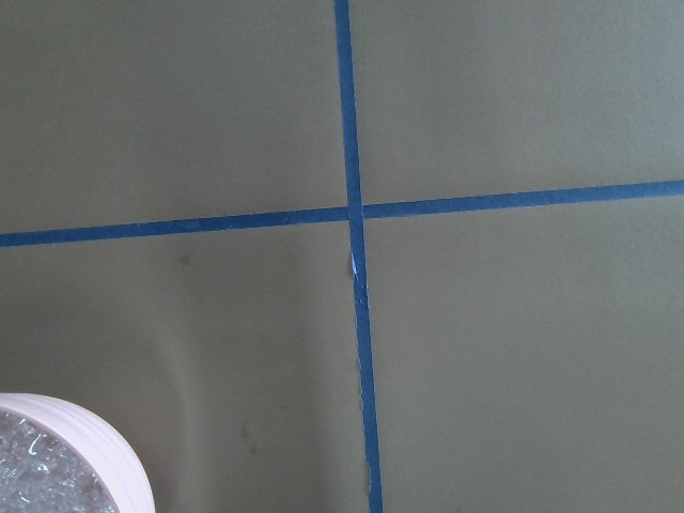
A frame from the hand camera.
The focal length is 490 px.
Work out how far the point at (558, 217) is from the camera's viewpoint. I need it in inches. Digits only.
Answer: 13.7
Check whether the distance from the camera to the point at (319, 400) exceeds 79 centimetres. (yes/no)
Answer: No.
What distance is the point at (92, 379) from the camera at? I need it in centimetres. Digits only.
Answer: 37.3
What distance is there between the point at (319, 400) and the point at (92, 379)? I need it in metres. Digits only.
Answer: 0.173
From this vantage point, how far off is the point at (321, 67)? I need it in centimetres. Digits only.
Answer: 35.7
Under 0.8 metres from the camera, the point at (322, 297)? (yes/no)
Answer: Yes.
